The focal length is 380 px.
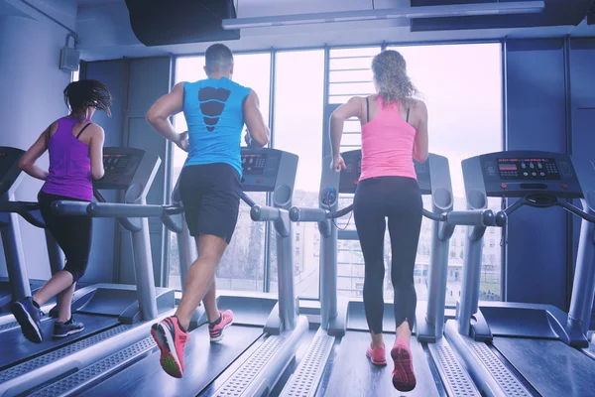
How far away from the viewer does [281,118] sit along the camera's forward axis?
168 inches

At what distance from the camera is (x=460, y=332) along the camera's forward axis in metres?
2.76

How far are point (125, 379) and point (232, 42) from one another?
348cm

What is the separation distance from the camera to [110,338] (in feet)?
8.05

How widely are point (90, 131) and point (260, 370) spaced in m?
1.75

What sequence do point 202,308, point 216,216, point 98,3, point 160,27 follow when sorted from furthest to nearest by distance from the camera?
point 98,3, point 160,27, point 202,308, point 216,216

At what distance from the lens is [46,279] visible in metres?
4.28

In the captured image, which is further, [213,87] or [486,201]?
[486,201]

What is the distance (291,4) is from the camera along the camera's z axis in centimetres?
418

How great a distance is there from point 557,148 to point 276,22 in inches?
118

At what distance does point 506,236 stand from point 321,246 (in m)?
2.12

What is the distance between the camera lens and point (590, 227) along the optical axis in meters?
2.60

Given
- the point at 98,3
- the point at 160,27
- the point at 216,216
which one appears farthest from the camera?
the point at 98,3

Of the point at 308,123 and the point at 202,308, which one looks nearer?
the point at 202,308

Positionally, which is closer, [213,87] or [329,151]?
[213,87]

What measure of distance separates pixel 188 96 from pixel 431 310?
219cm

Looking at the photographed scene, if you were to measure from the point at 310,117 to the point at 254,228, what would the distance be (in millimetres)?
1370

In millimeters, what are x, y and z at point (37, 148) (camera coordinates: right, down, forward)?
(-1662, -320, 2457)

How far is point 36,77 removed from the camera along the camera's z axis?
417 cm

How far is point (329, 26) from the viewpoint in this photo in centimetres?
389

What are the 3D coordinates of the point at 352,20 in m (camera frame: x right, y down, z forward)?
(0.47, -1.53, 3.30)

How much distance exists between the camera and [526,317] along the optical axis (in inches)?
118

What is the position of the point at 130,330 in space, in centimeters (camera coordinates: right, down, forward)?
(-114, 90, 263)
